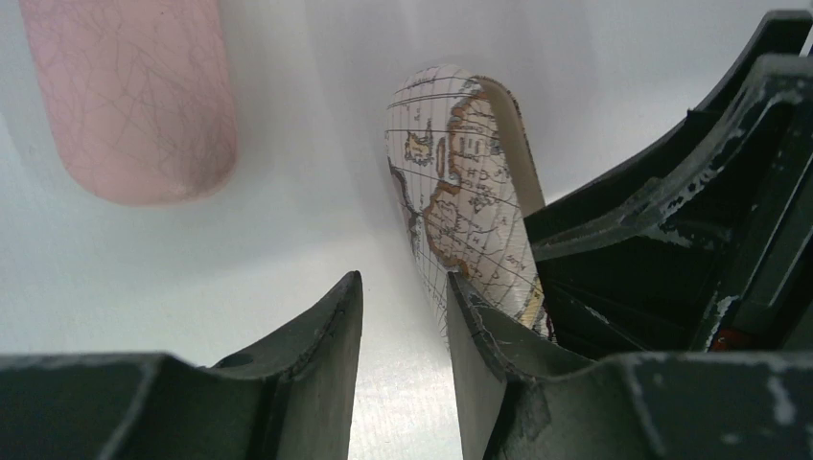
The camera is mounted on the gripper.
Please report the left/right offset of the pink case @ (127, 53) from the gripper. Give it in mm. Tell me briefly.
Should be 95 millimeters left.
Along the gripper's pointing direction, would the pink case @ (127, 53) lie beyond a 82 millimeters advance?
No.
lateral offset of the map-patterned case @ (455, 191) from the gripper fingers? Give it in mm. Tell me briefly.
18 millimeters right, more or less.
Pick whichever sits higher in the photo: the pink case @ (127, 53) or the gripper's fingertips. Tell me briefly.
The pink case @ (127, 53) is higher in the photo.
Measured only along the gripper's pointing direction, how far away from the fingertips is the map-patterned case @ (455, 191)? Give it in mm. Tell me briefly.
18 millimeters more.
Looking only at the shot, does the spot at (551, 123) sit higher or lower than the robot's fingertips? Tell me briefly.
In the shot, the spot at (551, 123) appears higher than the robot's fingertips.
